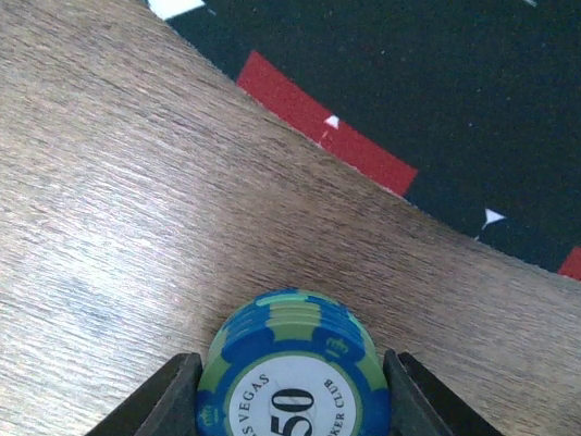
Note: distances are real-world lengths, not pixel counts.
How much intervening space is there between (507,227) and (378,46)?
0.050 m

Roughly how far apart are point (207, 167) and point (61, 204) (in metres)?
0.035

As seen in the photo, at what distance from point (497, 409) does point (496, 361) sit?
13 mm

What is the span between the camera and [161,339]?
0.338 feet

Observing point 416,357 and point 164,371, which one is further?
point 416,357

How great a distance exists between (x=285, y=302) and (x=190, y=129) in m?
0.044

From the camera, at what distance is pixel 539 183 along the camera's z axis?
95 mm

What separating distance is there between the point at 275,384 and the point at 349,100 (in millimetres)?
61

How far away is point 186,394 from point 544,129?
9.3cm

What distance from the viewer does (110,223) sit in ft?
0.322

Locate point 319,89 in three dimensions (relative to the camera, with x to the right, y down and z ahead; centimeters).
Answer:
(0.6, -2.8, 9.2)

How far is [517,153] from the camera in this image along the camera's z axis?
0.309ft

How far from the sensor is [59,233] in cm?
9.8

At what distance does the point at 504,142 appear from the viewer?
0.308ft

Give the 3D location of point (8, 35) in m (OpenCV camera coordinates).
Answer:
(-0.061, -0.040, 0.091)

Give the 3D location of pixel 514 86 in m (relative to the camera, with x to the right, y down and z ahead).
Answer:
(0.048, -0.028, 0.092)

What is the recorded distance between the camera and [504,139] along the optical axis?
0.094 meters

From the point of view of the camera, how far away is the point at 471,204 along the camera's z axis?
0.096m

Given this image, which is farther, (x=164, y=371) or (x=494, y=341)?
(x=494, y=341)

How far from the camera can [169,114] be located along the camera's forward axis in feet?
0.310
